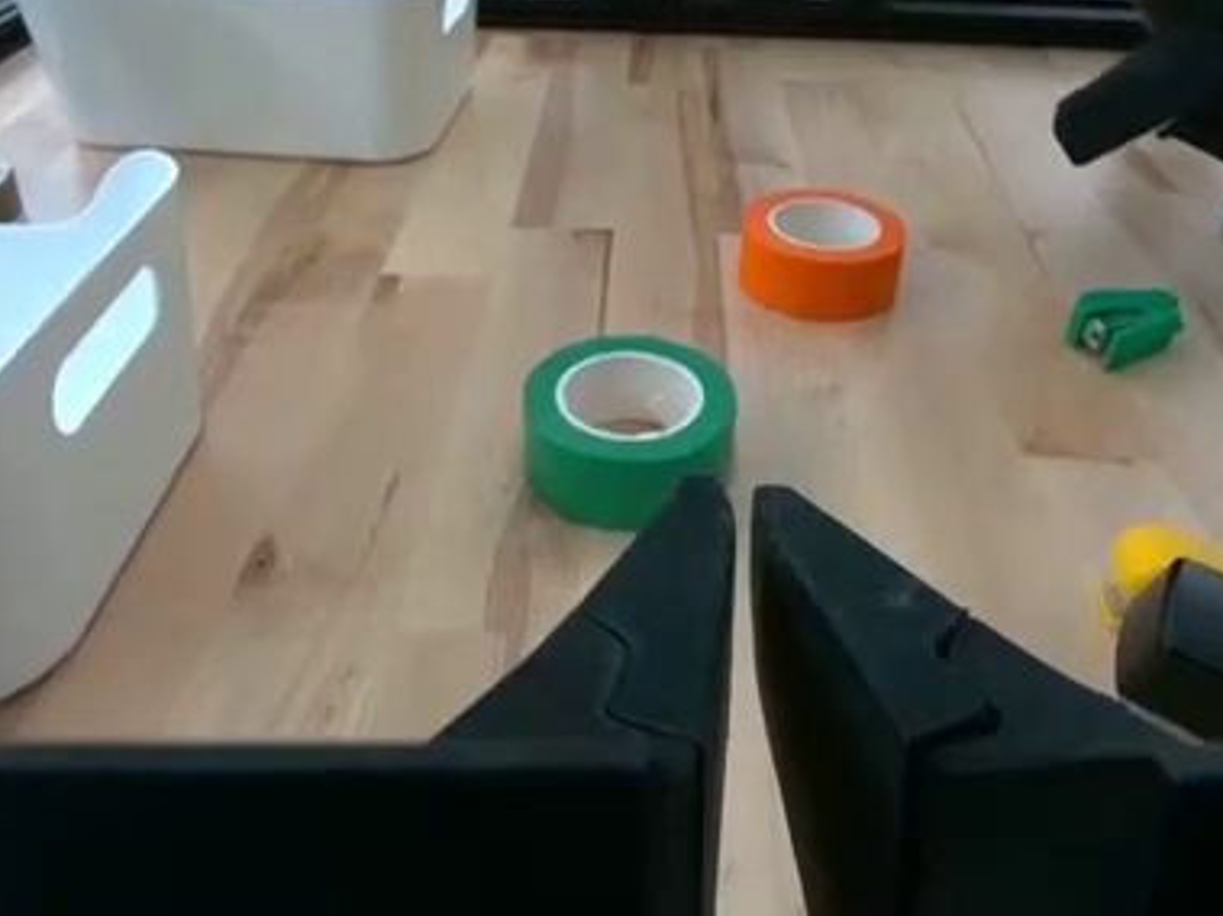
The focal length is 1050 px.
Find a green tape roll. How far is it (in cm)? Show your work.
Location: (624, 398)
Edge pixels: (524, 432), (730, 432)
Apparent size = 730 − 524 = 206 px
Real size ≈ 5.7 cm
Depth = focal length × real size / apparent size = 1050 × 5.7 / 206 = 29.1 cm
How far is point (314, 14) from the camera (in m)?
0.447
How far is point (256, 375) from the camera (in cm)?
34.4
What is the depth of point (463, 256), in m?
0.417
